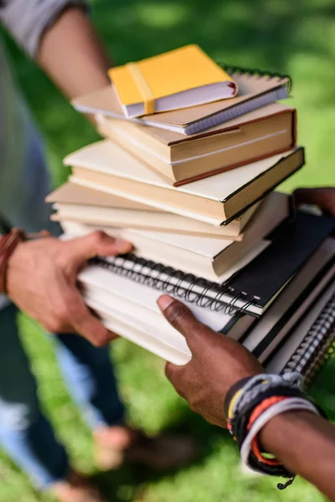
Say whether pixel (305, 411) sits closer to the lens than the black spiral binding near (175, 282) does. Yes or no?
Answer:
Yes.
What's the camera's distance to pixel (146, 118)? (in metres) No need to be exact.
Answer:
Roughly 0.68m.
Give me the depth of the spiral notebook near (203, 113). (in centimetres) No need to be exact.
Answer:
It's 66cm away.
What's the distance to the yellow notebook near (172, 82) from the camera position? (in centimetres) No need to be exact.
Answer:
It's about 71cm away.
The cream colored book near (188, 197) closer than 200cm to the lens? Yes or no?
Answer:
Yes.
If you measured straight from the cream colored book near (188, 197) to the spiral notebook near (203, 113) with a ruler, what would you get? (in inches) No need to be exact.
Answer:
It's about 3in.
